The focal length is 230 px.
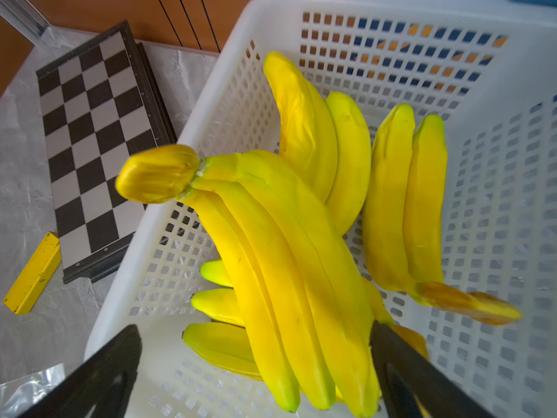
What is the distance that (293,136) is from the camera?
0.18m

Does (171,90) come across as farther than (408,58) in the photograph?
Yes

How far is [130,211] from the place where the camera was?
0.25 meters

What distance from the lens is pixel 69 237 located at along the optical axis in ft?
0.81

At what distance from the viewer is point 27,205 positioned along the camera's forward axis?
0.31 metres

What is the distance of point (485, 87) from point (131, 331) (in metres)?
0.31

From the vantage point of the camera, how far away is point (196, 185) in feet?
0.46

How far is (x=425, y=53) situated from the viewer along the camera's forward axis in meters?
0.22

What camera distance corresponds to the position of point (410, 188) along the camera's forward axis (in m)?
0.23

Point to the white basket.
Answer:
(544, 29)

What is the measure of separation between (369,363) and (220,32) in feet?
1.32

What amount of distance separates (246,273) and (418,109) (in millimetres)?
246

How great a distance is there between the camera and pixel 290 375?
141 millimetres

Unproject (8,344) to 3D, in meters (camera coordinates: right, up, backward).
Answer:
(-0.332, -0.156, -0.259)

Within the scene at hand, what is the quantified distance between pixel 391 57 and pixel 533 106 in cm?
11.1

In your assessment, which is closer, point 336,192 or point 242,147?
point 336,192

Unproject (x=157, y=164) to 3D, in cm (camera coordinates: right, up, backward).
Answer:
(-6.0, 2.1, -11.0)

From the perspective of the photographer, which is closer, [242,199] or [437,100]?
[242,199]
